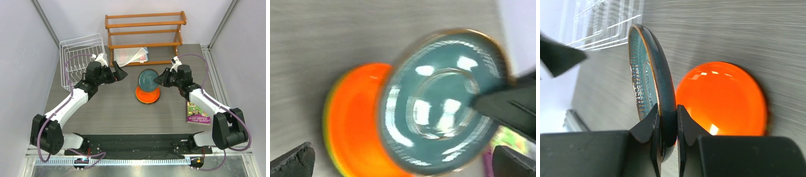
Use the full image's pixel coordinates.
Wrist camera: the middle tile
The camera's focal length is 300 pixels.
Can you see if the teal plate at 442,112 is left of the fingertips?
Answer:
No
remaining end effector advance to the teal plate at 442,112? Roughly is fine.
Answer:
It's 4 in.
